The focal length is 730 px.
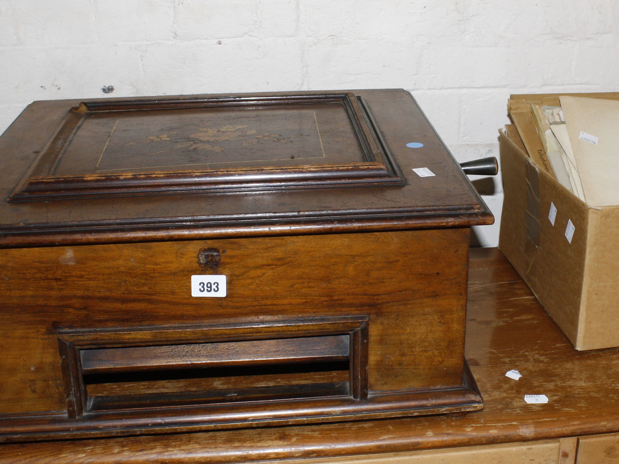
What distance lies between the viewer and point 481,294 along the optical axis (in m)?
1.48

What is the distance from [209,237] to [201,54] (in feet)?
2.48

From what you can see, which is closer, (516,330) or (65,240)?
(65,240)

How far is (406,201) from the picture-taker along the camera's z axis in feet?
3.33

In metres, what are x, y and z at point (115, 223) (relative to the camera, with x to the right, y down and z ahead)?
(-0.25, -0.01, 0.99)

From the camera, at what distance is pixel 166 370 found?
1.23 m

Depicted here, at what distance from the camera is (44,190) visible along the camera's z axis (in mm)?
1088

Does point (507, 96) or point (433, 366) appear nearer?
point (433, 366)

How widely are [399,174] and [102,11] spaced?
85 cm

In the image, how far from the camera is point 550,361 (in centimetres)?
126

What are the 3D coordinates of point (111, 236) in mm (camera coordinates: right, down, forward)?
(-253, 5, 980)

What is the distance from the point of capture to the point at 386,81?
166 cm

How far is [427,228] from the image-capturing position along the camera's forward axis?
1005mm

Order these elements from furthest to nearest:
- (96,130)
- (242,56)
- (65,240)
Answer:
(242,56), (96,130), (65,240)

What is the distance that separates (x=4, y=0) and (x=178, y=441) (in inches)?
39.8

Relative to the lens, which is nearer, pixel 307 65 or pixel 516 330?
pixel 516 330

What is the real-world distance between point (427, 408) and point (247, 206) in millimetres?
412

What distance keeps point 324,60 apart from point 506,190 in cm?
50

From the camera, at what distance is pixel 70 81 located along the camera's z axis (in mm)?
1643

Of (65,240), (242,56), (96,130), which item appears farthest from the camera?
(242,56)

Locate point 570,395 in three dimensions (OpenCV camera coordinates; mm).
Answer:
(429, 270, 1167)

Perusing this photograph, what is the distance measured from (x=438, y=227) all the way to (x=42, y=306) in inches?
21.5

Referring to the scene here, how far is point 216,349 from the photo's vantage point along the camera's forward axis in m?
1.10
